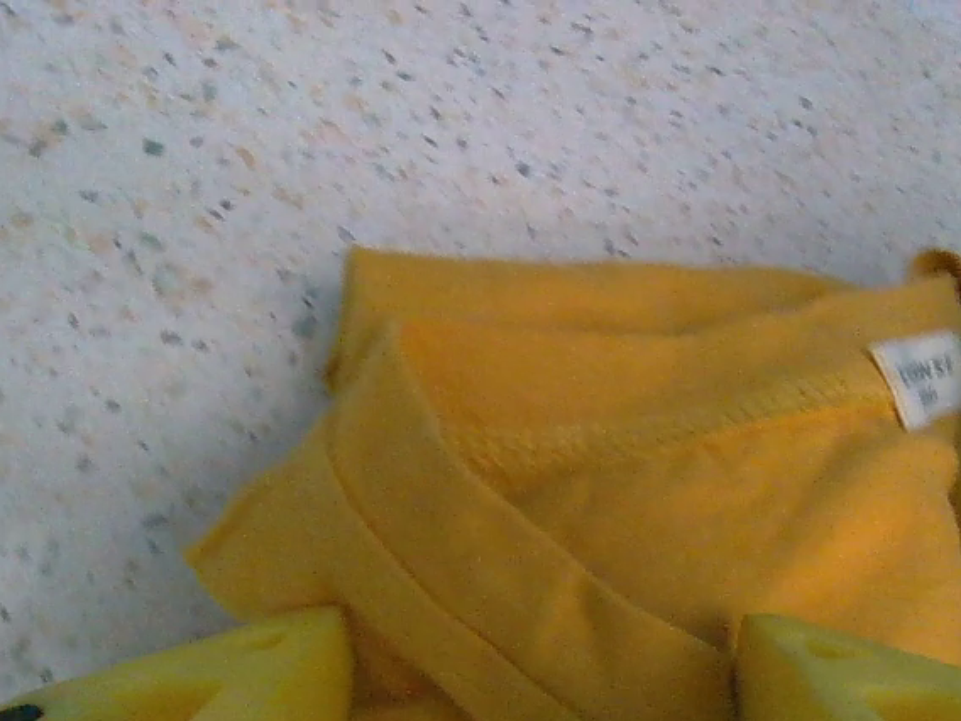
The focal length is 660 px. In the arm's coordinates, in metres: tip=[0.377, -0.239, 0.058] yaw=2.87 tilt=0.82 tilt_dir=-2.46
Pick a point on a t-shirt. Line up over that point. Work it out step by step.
T-shirt: pixel (670, 510)
Going straight down, the gripper lands at: (543, 647)
Error right in the image: about 0.017 m
Error up in the image: about 0.019 m
Image right, in the arm's axes = (cos(yaw), sin(yaw)) = (cos(2.87), sin(2.87)) = (-0.963, 0.268)
Image up, in the arm's axes = (-sin(yaw), cos(yaw)) = (-0.268, -0.963)
Move = error right * image right + error up * image up = 0.017 * (-0.963, 0.268) + 0.019 * (-0.268, -0.963) = (-0.021, -0.014) m
Target = tip + move = (0.377, -0.239) + (-0.021, -0.014) = (0.356, -0.253) m
Length of the move = sqrt((-0.021)^2 + (-0.014)^2) = 0.025 m
Lined up before moving (within 0.02 m)? 0.025 >= 0.02, so no
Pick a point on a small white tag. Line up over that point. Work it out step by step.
Small white tag: pixel (924, 378)
Going straight down, the gripper lands at: (543, 647)
Error right in the image: about 0.081 m
Error up in the image: about 0.047 m
Image right, in the arm's axes = (cos(yaw), sin(yaw)) = (cos(2.87), sin(2.87)) = (-0.963, 0.268)
Image up, in the arm's axes = (-sin(yaw), cos(yaw)) = (-0.268, -0.963)
Move = error right * image right + error up * image up = 0.081 * (-0.963, 0.268) + 0.047 * (-0.268, -0.963) = (-0.091, -0.024) m
Target = tip + move = (0.377, -0.239) + (-0.091, -0.024) = (0.286, -0.263) m
Length of the move = sqrt((-0.091)^2 + (-0.024)^2) = 0.094 m
Lined up before moving (within 0.02 m)? 0.094 >= 0.02, so no
